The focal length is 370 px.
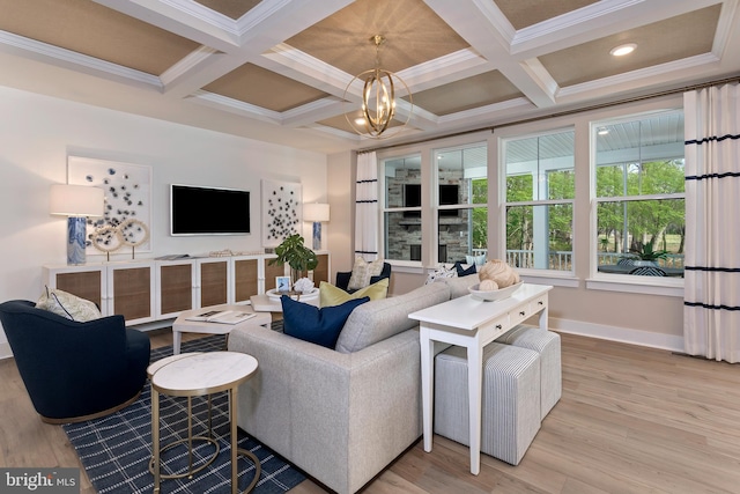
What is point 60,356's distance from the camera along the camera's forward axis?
224 centimetres

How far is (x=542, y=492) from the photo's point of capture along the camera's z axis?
175cm

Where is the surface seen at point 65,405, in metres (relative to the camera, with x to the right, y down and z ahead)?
(-1.92, 1.00, 2.33)

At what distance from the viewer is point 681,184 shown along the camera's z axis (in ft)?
12.2

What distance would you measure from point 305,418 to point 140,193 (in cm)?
381

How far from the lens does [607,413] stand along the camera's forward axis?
2459 mm

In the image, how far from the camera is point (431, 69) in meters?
3.29

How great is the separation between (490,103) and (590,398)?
3.21m

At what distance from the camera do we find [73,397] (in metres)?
2.32

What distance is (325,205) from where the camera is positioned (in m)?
5.99

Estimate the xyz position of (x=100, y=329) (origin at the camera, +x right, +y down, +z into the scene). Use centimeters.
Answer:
(-170, 52, 233)

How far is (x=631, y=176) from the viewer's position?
399cm

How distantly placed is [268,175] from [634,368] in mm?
5060

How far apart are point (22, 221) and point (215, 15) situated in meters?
2.93

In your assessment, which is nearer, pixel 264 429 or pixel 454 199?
pixel 264 429

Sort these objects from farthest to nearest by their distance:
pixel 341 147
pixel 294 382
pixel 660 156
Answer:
pixel 341 147 → pixel 660 156 → pixel 294 382

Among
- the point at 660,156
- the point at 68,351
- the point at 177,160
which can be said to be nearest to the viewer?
the point at 68,351

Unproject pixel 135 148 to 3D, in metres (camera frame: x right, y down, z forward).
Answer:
(-2.76, -1.16, 4.34)

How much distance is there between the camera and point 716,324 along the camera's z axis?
3320 mm

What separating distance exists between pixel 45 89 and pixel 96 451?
3437 millimetres

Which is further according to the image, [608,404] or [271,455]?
[608,404]

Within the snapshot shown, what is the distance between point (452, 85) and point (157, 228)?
380cm

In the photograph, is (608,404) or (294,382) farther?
(608,404)
